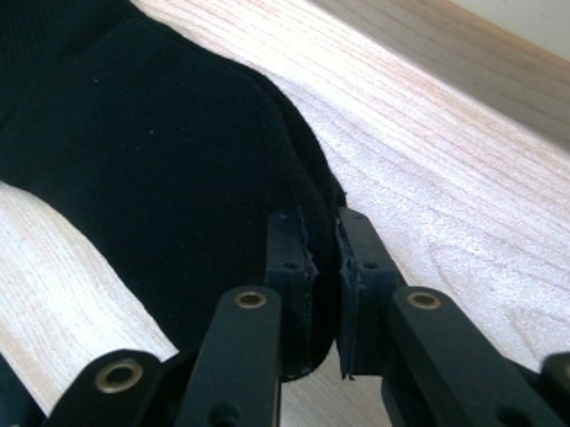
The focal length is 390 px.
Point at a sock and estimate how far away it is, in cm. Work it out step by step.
Pixel: (122, 123)
Endpoints: (87, 235), (234, 64)
Size in pixels = √((234 − 87)² + (235 − 64)²) = 225 px
Real size ≈ 8.3 cm
Depth = focal length × real size ÷ size in pixels = 390 × 8.3 ÷ 225 = 14.4 cm
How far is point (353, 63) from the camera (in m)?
0.14
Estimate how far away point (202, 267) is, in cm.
12.1
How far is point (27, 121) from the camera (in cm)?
16.1
